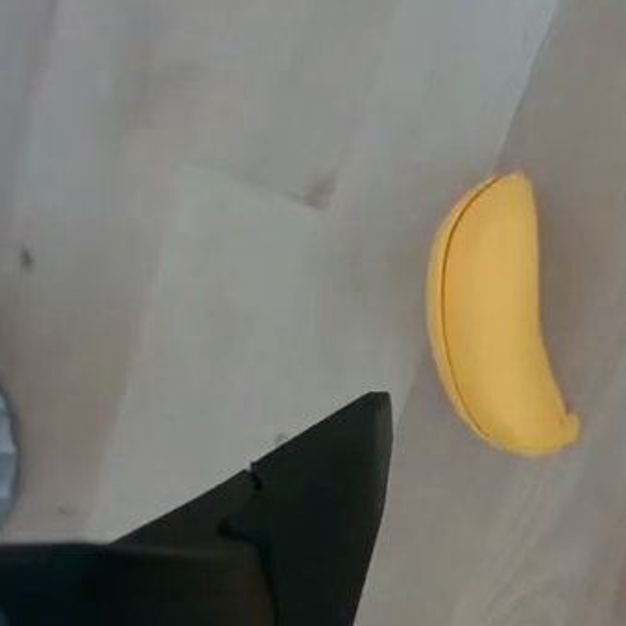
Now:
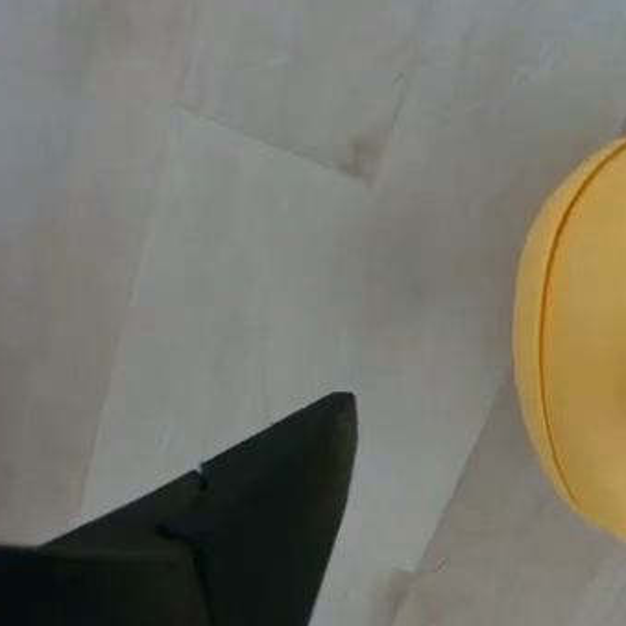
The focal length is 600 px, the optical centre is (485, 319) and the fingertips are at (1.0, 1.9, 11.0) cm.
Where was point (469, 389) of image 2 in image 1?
[399, 358]
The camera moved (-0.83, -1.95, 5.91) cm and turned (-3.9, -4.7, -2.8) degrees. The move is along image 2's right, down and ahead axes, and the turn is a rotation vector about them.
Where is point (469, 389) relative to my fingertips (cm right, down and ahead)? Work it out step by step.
Same point in image 1: (399, 358)
Lens distortion: small
Corrected for the turn = (399, 358) rotated by (3.9, 4.7, 2.8) degrees = (448, 314)
Parallax in y = 314 - 389 = -75 px
Pixels from centre = 314 - 319 = -5 px
Depth = (focal length · move down - pixels from centre · move ahead) / parallax = (600 · (-1.95) - (-5) · 5.91) / (-75) = (-1170 - (-29.55)) / (-75) = -1140.45 / (-75) = 15.2 cm
Right of the camera = (x - centre x) · depth / focal length = (469 - 485) · 15.2 / 600 = -0.4 cm
Down from the camera = (y - centre y) · depth / focal length = (389 - 319) · 15.2 / 600 = 1.8 cm
Offset = (right, down, depth) - fingertips = (-0.4, 1.8, 15.2) - (1.0, 1.9, 11.0) = (-1.4, -0.1, 4.2) cm
If I closed now, would that point be between the fingertips? no
